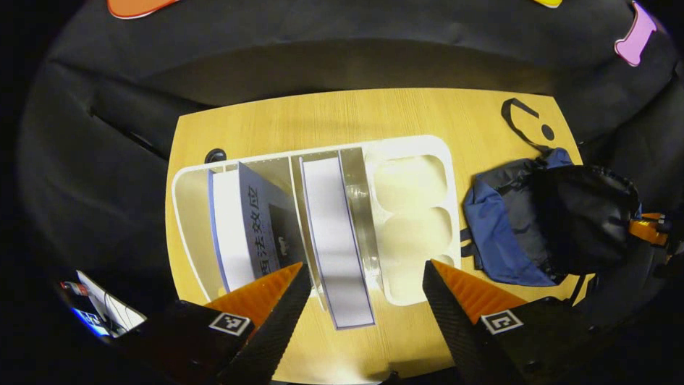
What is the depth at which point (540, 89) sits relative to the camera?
429 millimetres

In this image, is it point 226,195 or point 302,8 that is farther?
point 302,8

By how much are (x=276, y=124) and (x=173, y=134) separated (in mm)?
313

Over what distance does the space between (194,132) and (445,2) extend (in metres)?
0.619

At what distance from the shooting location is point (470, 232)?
404 millimetres

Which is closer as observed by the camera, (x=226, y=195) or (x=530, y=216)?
(x=226, y=195)

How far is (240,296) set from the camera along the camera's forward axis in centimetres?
10.9

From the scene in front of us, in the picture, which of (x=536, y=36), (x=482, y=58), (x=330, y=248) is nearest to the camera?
(x=330, y=248)

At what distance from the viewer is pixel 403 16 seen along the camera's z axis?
0.865 feet

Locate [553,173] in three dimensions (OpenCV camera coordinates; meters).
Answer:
(0.428, -0.031, 0.325)

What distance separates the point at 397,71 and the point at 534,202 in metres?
0.461

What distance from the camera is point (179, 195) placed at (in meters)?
0.264

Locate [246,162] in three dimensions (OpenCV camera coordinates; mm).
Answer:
(-104, -34, 233)

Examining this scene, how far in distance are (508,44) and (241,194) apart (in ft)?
1.769

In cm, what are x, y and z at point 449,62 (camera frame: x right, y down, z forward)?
(21.7, -30.4, 37.1)

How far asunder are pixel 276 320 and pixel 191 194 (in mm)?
279

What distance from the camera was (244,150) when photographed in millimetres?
465

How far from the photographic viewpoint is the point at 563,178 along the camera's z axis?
301mm

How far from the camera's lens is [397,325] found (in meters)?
0.368

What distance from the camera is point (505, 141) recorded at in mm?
448

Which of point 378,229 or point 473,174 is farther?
point 473,174

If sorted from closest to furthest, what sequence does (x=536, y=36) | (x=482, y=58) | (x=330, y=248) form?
(x=330, y=248), (x=536, y=36), (x=482, y=58)

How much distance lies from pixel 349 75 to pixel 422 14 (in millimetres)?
218
